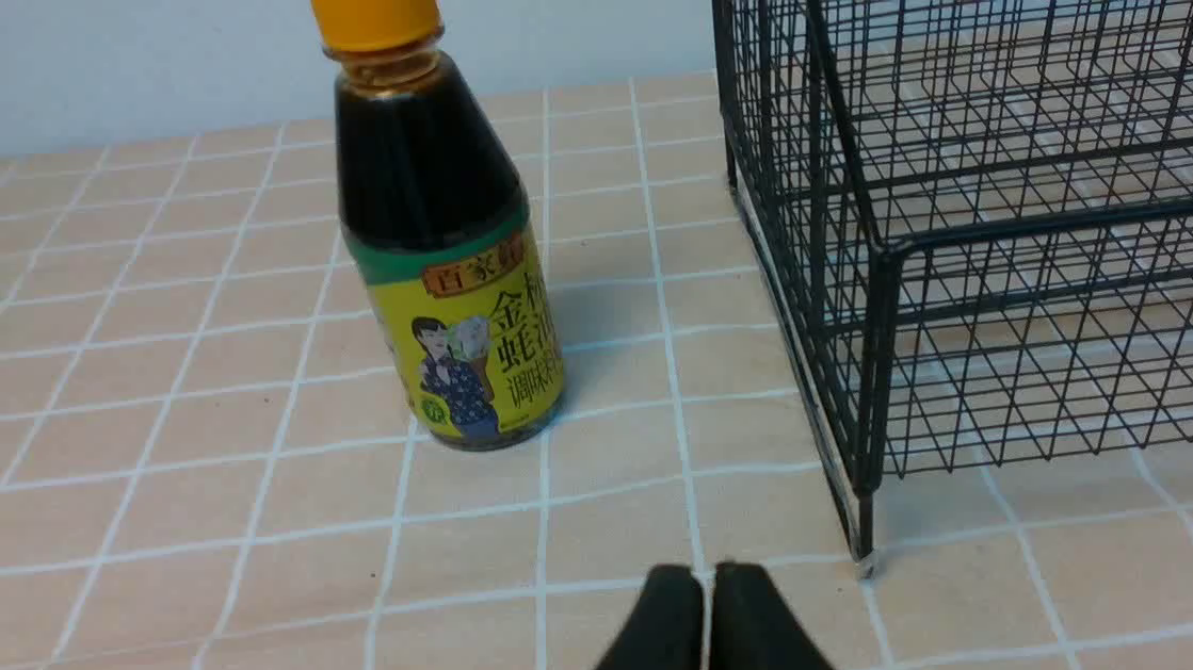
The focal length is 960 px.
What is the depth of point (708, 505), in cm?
32.6
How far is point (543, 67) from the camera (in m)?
0.576
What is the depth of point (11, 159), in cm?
55.2
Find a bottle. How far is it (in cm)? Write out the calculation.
Pixel: (438, 235)
Opposite edges: (344, 237), (527, 198)
Size in pixels = √((527 − 344)² + (237 − 198)²) = 187 px
True size ≈ 5.7 cm
Distance = focal length × true size / size in pixels = 960 × 5.7 / 187 = 29.3 cm
